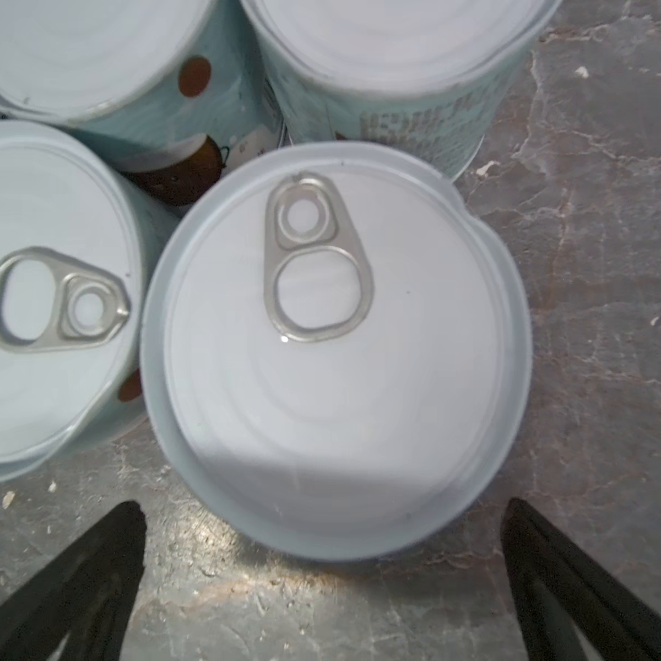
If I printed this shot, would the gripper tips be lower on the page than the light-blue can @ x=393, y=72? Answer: Yes
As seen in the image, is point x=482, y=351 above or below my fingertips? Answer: Above
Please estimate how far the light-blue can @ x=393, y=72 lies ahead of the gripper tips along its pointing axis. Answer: 30 millimetres
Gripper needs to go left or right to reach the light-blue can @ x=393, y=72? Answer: Right
